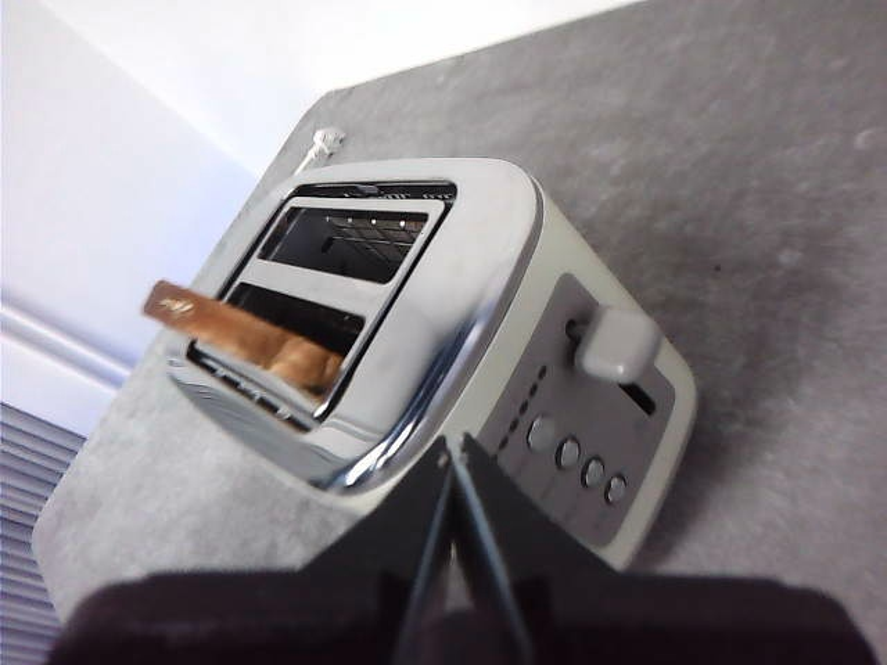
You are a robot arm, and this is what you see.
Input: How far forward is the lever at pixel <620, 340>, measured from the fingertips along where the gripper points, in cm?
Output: 10.5 centimeters
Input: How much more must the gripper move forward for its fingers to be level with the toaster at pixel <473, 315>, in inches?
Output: 3.8 inches
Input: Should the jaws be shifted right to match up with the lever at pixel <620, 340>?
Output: yes
